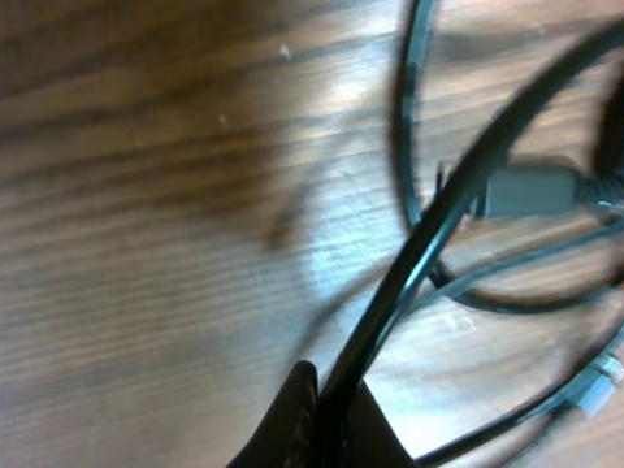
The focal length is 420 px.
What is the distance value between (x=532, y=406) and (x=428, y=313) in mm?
78

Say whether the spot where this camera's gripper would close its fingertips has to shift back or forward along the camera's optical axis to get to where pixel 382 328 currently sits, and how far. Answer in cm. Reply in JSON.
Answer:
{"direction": "back", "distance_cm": 1.9}

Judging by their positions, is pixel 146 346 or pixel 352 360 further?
pixel 146 346

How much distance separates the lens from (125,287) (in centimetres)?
11.5

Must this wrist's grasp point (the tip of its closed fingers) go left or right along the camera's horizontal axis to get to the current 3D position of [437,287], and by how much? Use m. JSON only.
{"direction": "right", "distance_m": 0.035}

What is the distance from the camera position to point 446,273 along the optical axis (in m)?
0.125

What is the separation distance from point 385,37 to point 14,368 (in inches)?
5.31

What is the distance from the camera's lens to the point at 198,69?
0.089 meters

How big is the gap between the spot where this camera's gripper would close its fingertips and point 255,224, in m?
0.043

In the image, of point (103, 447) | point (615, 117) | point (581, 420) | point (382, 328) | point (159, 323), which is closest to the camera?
point (382, 328)

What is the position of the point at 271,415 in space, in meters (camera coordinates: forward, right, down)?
(0.069, -0.007, 0.029)

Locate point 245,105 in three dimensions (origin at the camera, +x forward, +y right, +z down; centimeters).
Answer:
(9.4, -1.5, -2.8)

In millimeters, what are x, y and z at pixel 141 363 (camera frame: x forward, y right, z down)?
(130, -52, 39)

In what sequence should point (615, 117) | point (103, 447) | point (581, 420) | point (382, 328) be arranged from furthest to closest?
point (581, 420) > point (103, 447) > point (615, 117) > point (382, 328)

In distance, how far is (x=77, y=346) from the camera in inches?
4.87

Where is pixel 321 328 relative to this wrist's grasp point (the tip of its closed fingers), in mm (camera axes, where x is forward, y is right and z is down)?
(36, 0, -5)

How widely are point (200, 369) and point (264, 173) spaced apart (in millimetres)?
70

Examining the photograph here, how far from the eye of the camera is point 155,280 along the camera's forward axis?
115mm

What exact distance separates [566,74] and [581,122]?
0.015 meters

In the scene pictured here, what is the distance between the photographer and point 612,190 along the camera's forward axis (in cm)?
10.7

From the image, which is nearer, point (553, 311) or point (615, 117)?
point (615, 117)

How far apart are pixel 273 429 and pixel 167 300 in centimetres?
6.5

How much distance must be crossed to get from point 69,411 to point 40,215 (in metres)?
0.072

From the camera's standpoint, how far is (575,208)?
4.57 inches

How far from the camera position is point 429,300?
0.426ft

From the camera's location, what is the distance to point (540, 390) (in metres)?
0.163

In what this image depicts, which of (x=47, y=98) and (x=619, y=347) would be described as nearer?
(x=47, y=98)
